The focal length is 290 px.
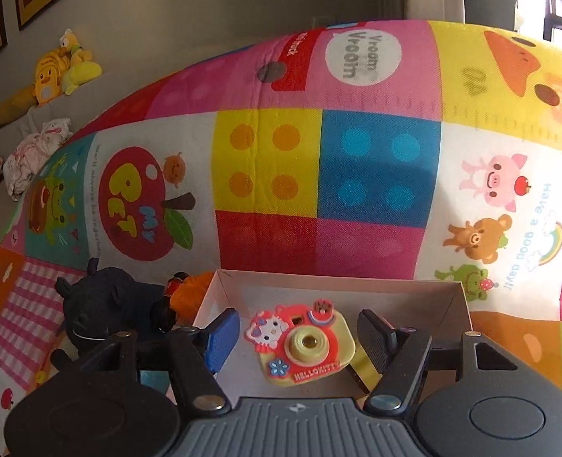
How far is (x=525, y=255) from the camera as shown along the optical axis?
0.753 feet

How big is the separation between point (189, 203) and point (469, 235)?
0.274m

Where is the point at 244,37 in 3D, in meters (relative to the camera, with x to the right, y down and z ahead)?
(-0.136, -0.684, 0.905)

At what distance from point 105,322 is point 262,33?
3.360 feet

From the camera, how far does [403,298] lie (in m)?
0.209

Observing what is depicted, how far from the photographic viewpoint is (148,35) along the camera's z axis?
915 millimetres

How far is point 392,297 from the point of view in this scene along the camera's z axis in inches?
8.32

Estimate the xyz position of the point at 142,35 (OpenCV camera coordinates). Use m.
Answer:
(-0.564, -0.776, 0.917)

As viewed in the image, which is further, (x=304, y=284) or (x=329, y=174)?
(x=329, y=174)

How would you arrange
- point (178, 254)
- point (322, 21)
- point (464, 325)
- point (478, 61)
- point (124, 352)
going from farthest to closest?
point (322, 21) → point (178, 254) → point (478, 61) → point (464, 325) → point (124, 352)

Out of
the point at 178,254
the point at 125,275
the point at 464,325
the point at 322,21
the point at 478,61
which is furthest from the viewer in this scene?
the point at 322,21

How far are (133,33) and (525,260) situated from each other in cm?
137.3

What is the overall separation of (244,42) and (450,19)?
637 mm

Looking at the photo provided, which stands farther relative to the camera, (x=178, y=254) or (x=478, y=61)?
(x=178, y=254)

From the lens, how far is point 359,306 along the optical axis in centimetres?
22.3

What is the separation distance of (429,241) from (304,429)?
0.246m

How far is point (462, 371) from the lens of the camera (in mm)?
60

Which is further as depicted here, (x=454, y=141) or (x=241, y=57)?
(x=241, y=57)

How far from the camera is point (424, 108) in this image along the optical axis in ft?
0.704

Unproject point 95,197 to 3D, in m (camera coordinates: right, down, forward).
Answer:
(-0.235, -0.041, 0.324)

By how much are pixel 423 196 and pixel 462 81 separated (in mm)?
113

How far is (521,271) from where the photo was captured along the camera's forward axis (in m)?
0.238

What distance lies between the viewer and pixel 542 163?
18.9 centimetres
